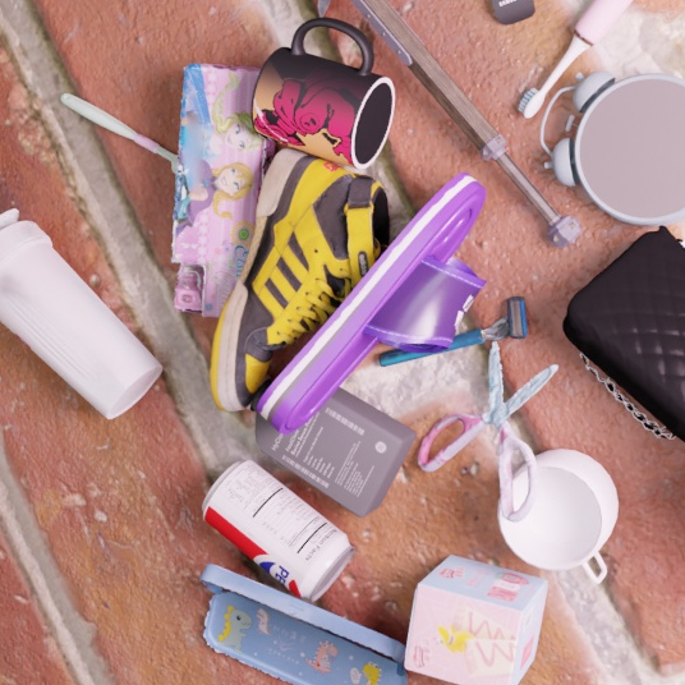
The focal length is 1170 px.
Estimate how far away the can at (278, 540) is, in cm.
107.2
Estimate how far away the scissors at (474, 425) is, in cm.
98.4
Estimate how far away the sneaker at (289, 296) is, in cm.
101.9
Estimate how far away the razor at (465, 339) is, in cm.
102.9
